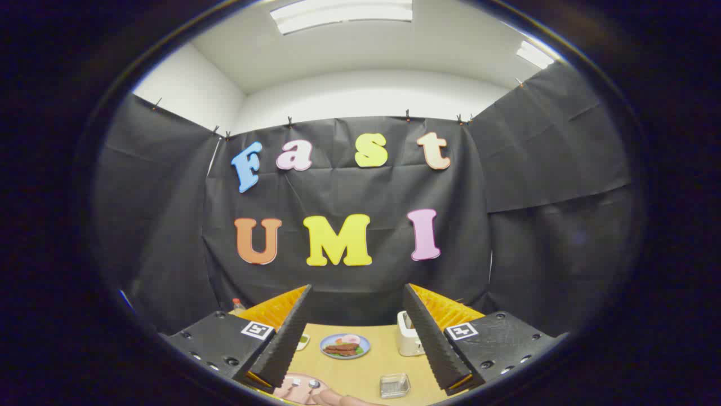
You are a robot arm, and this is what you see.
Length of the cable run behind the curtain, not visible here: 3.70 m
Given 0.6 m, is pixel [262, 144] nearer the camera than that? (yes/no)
No.
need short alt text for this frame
Fisheye view of an open gripper over a table
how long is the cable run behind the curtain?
The cable run behind the curtain is 3.70 m long.
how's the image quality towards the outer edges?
Dark vignette with strong fisheye distortion
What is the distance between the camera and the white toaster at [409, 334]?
The z-distance from the camera to the white toaster at [409, 334] is 0.460 m.
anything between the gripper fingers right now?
No, the fingers are open and nothing is held between them.
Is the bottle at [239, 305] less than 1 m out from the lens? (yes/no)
Yes.
